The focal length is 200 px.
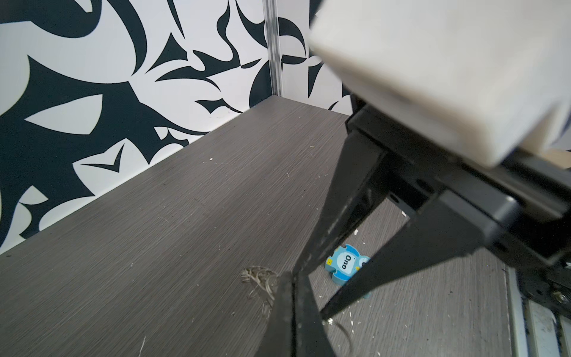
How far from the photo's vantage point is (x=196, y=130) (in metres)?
0.614

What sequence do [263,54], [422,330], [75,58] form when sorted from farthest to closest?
[263,54], [75,58], [422,330]

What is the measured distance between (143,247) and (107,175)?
0.239 metres

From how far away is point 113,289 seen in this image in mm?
300

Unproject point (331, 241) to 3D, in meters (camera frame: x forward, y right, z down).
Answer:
(0.109, 0.021, 0.036)

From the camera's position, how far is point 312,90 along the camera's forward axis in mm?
764

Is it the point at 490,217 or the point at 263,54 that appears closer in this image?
the point at 490,217

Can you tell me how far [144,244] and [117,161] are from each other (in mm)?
243

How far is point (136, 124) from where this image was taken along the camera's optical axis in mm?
483

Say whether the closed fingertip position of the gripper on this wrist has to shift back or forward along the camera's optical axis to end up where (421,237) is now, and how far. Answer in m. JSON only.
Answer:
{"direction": "back", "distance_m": 0.018}

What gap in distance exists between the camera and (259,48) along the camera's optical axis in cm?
71.7

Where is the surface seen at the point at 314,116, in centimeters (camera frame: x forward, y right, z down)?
(66.0, 7.3, -16.8)

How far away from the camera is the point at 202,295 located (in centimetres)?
28.9

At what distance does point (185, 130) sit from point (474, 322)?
706 millimetres

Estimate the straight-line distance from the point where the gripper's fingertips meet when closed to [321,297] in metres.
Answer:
0.225

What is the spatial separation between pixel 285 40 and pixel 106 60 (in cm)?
52.8

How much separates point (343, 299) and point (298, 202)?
313mm

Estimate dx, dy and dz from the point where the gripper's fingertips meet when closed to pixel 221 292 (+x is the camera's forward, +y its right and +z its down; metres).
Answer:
(0.197, -0.103, 0.117)

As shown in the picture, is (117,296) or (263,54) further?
(263,54)

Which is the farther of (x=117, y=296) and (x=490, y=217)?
(x=117, y=296)

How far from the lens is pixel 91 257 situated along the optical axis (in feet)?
1.112

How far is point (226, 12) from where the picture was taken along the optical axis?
575 mm

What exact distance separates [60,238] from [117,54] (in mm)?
352

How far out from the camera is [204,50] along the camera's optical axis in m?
0.560

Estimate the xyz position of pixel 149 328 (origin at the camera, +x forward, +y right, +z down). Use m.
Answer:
(0.264, -0.191, 0.196)

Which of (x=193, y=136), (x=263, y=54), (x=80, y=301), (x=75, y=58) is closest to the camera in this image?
(x=80, y=301)

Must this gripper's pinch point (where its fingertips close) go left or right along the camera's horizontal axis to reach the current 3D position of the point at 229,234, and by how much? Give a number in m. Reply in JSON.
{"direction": "left", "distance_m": 0.113}
